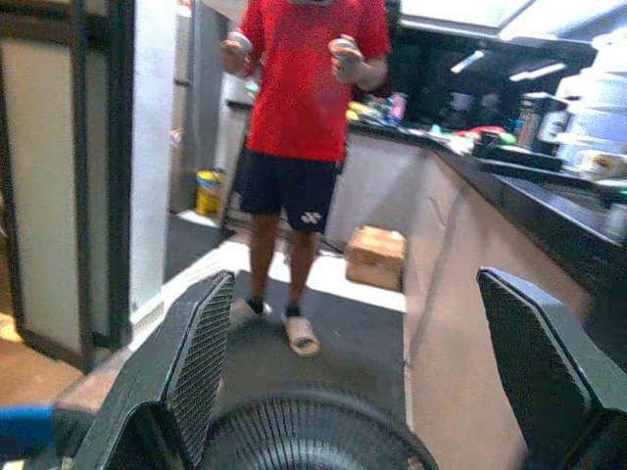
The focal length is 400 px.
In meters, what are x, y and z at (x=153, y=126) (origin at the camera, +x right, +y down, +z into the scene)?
(-0.473, -0.312, 1.168)

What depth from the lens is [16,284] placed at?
114.8cm

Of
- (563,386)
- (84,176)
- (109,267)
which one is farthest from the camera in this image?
(109,267)

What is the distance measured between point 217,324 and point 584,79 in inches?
60.94

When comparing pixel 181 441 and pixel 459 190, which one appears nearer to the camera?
pixel 181 441

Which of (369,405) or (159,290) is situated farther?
(159,290)

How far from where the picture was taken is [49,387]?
108.2cm

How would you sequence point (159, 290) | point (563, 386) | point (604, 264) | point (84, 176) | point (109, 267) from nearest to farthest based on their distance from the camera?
1. point (563, 386)
2. point (604, 264)
3. point (84, 176)
4. point (109, 267)
5. point (159, 290)

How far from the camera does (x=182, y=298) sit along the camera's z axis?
0.090 meters

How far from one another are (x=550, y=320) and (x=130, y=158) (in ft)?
3.835

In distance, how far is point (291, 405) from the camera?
0.422 meters

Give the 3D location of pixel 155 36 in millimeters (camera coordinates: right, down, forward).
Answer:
(-440, -544, 1096)

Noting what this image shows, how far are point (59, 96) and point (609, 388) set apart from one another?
1158 millimetres

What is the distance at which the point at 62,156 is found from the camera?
0.992 metres

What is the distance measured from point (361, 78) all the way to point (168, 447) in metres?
1.181

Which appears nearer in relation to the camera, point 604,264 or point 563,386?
point 563,386

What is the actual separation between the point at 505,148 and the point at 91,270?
3.758ft

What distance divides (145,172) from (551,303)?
1242 millimetres

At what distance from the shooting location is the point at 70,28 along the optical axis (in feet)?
2.914

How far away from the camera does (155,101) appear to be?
115.2 centimetres

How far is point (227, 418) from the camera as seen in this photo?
1.366 feet

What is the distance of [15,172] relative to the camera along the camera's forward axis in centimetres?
105.4

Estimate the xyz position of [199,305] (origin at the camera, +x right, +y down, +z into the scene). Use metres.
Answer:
(-0.025, 0.016, 0.086)
